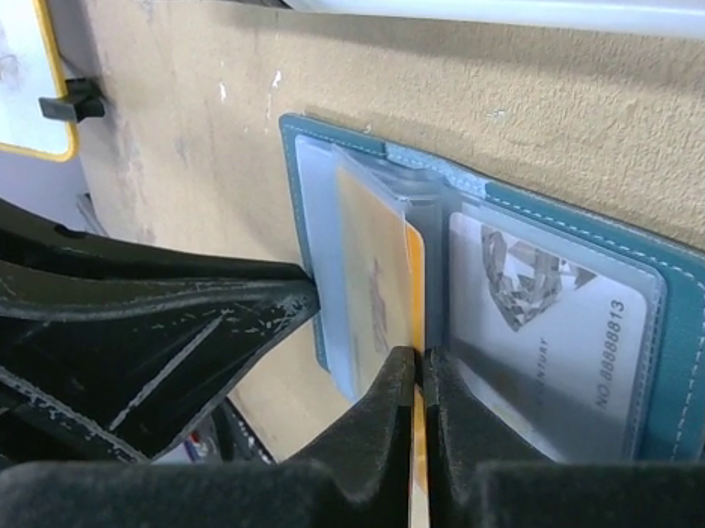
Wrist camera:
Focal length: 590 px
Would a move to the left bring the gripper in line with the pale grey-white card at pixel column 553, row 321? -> no
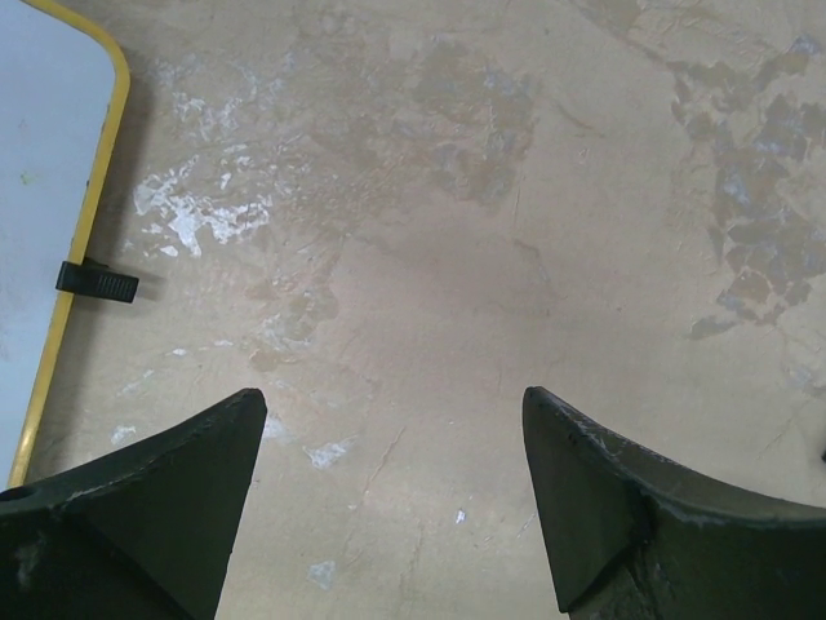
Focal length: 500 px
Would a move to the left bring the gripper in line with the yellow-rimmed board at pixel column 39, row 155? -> yes
